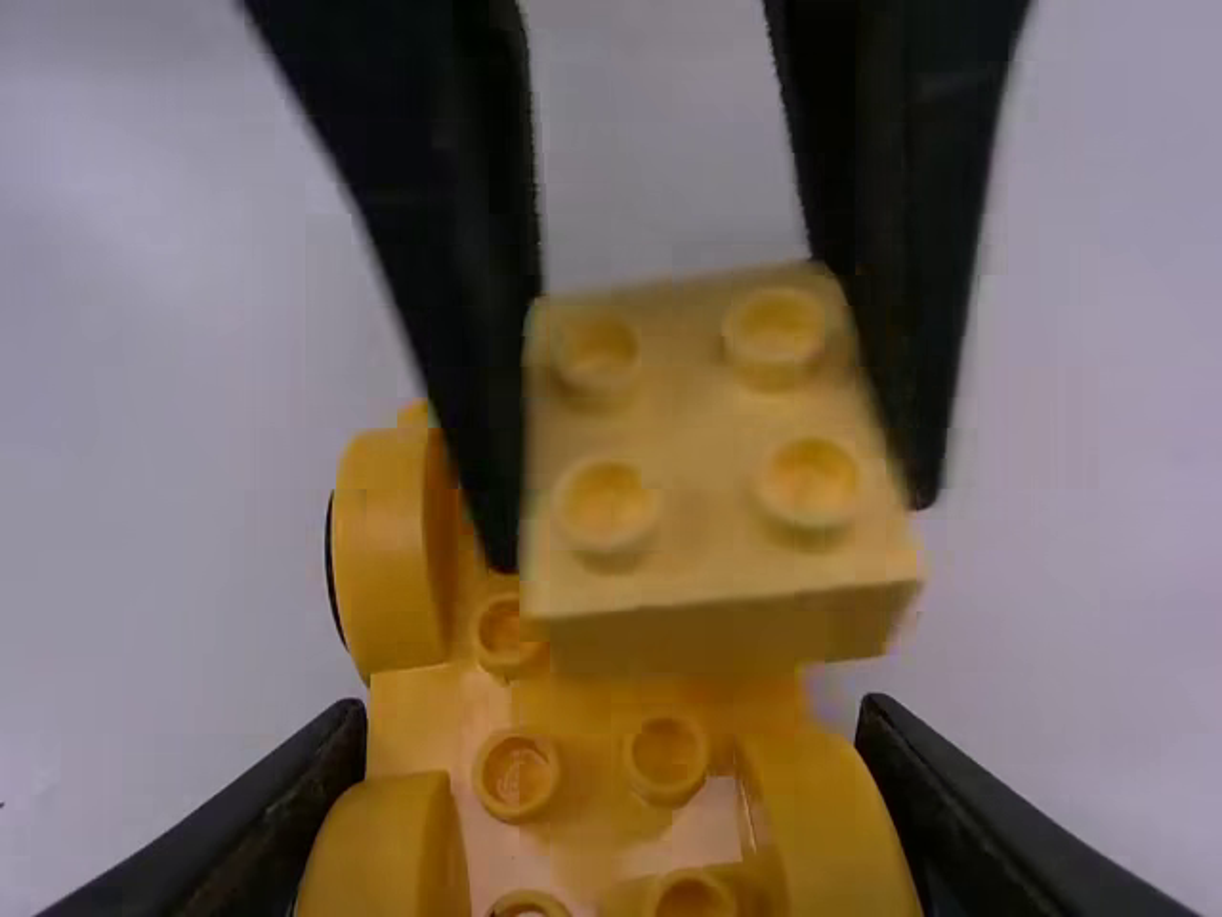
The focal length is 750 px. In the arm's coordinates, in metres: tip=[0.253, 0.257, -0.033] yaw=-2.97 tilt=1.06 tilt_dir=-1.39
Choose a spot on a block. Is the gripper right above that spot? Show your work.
Block: pixel (715, 516)
Where the gripper would land: (618, 742)
Gap right in the picture ≈ 0.010 m
Gap up in the picture ≈ 0.008 m
Picture right, in the arm's axes = (cos(yaw), sin(yaw)) = (cos(-2.97), sin(-2.97)) = (-0.985, -0.171)
Picture up, in the arm's axes = (-sin(yaw), cos(yaw)) = (0.171, -0.985)
Move = gap right * picture right + gap up * picture up = 0.010 * (-0.985, -0.171) + 0.008 * (0.171, -0.985) = (-0.008, -0.010) m
Target = tip + move = (0.253, 0.257) + (-0.008, -0.010) = (0.245, 0.247) m
Distance to move = sqrt((-0.008)^2 + (-0.010)^2) = 0.013 m
Lined up (within 0.02 m)? 0.013 < 0.02, so yes
